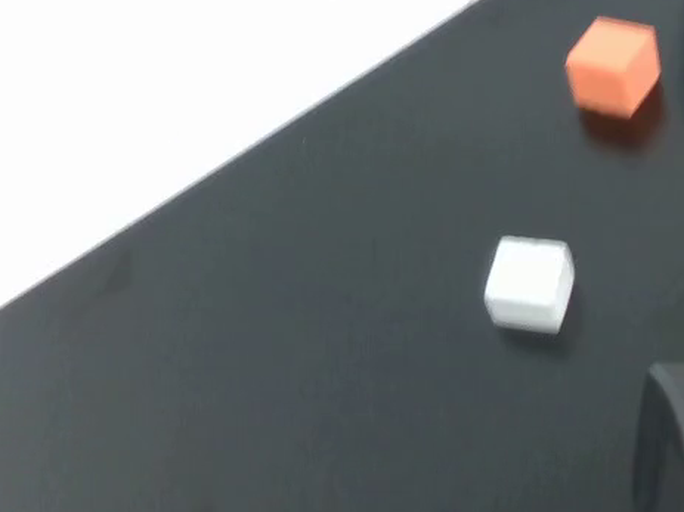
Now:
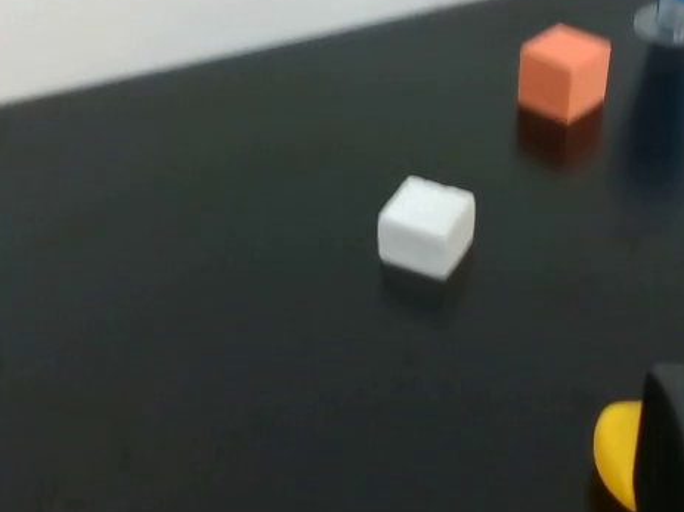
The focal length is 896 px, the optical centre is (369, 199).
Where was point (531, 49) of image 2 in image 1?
[577, 58]
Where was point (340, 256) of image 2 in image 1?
[460, 329]
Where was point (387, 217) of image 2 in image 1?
[495, 294]
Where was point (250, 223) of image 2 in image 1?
[372, 313]
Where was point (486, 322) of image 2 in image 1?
[609, 370]
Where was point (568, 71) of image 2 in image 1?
[618, 72]
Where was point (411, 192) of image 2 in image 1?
[508, 258]
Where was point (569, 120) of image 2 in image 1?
[630, 112]
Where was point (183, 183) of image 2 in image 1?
[301, 283]
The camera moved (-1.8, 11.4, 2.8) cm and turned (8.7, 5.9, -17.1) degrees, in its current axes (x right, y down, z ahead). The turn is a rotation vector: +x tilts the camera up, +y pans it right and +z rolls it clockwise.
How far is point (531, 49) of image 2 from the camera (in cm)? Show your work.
In image 1: (577, 58)
Lens distortion: small
With the camera's turn undone = (577, 58) rotated by (-8.7, -5.9, 17.1) degrees = (493, 247)
Shift in y = 247 − 49 = 198 px
Pixels from centre = 247 − 199 = 48 px
Depth = (focal length × move down − pixels from centre × move ahead) ÷ shift = (896 × 11.4 − 48 × 2.8) ÷ 198 = (10214.4 − 134.4) ÷ 198 = 10080 ÷ 198 = 50.9 cm
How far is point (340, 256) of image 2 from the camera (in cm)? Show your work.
In image 1: (460, 329)
Lens distortion: small
With the camera's turn undone = (460, 329) rotated by (-8.7, -5.9, 17.1) degrees = (306, 478)
Shift in y = 478 − 256 = 222 px
Pixels from centre = 478 − 199 = 279 px
Depth = (focal length × move down − pixels from centre × move ahead) ÷ shift = (896 × 11.4 − 279 × 2.8) ÷ 222 = (10214.4 − 781.2) ÷ 222 = 9433.2 ÷ 222 = 42.5 cm
